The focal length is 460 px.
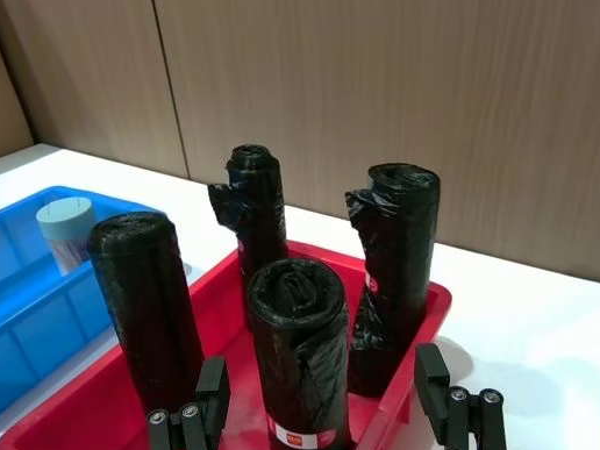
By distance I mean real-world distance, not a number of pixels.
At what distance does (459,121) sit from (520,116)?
5.4 centimetres

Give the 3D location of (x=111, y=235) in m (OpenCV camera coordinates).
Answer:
(-0.096, 0.005, 0.236)

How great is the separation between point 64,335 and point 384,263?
26.9 cm

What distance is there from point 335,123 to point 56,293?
1.048 ft

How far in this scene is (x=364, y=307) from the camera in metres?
0.316

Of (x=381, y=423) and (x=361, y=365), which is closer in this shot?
(x=381, y=423)

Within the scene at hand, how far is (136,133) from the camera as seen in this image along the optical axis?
706 millimetres

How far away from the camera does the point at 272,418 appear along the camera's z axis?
211 mm

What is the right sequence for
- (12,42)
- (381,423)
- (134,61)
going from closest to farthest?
(381,423)
(134,61)
(12,42)

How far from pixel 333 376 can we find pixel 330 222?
38.1 centimetres

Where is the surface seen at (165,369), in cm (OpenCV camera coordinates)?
(-7.9, 8.5, 27.1)

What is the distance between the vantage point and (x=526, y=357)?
0.359 metres

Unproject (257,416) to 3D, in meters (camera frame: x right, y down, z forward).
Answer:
(-0.030, 0.136, 0.326)

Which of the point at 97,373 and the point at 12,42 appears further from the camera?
the point at 12,42

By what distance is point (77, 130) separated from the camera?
2.594ft

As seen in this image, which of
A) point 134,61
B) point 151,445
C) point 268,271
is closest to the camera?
point 151,445

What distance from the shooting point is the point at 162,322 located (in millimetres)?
257

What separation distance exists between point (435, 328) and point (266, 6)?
37.7 cm

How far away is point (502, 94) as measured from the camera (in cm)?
39.8

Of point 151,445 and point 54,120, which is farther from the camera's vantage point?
point 54,120

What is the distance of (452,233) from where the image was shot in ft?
1.613

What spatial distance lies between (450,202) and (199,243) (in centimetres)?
28.6

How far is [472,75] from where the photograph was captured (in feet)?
1.328
